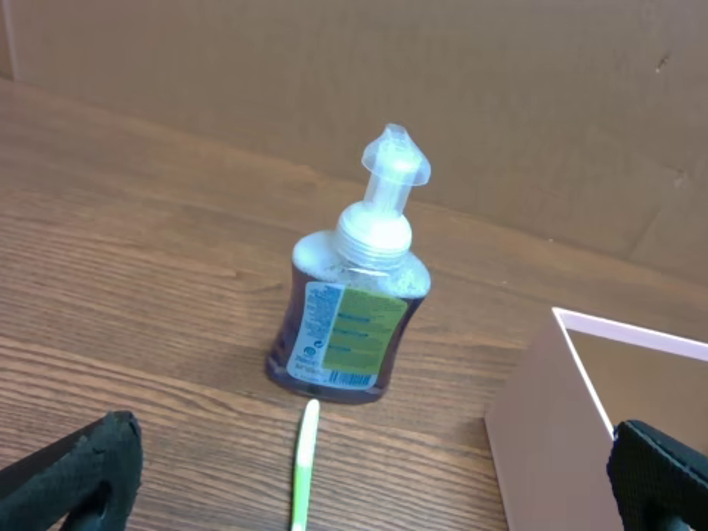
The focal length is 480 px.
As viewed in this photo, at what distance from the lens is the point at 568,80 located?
521 mm

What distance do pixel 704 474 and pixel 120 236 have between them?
410 millimetres

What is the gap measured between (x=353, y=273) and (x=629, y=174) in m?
0.477

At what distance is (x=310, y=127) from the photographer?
579 millimetres

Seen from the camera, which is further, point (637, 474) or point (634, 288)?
point (634, 288)

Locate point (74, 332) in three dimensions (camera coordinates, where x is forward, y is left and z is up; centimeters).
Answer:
(30.5, 17.3, -4.2)

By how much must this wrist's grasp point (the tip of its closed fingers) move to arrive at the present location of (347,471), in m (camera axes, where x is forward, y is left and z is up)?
(0.178, 0.008, -0.083)

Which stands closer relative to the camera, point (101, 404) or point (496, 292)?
point (101, 404)

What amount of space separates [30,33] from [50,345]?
1.457 ft

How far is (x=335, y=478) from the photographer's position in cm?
26.8

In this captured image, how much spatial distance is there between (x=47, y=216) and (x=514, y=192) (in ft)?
1.623

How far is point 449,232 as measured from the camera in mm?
563

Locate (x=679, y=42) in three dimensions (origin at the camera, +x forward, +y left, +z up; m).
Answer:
(0.488, -0.347, 0.238)

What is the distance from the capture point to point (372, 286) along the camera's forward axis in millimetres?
258

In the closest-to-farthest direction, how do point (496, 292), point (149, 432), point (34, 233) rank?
point (149, 432)
point (34, 233)
point (496, 292)

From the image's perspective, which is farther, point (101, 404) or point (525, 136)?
point (525, 136)

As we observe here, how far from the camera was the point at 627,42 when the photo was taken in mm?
493

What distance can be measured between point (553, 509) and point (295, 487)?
0.425 ft

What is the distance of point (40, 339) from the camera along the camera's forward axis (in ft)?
0.968

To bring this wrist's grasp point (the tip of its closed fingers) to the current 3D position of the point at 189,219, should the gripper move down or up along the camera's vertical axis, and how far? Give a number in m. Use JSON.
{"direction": "up", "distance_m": 0.076}

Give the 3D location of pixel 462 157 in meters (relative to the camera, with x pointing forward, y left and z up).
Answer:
(0.579, -0.133, 0.132)

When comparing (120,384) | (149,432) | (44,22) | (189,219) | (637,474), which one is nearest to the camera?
(637,474)

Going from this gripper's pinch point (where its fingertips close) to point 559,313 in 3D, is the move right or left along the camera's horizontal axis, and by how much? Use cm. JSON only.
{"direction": "right", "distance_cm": 11.6}

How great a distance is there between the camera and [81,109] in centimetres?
57.3

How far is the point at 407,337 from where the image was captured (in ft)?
1.265

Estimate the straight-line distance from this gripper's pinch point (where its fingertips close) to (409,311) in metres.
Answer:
0.182

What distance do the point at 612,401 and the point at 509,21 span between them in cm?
39.5
